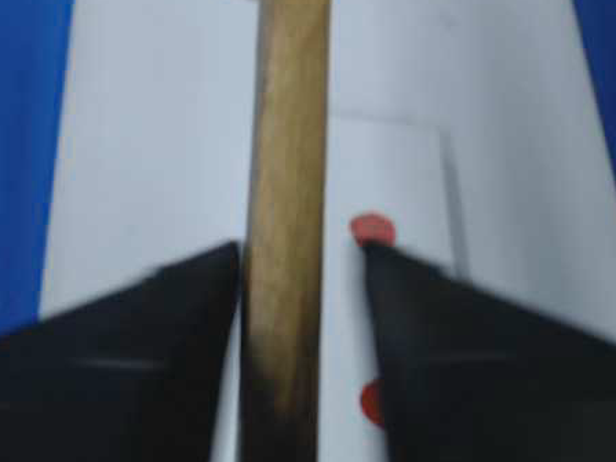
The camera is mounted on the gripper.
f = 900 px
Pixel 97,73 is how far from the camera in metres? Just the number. 0.345
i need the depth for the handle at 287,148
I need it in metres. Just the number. 0.112
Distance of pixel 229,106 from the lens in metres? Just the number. 0.350
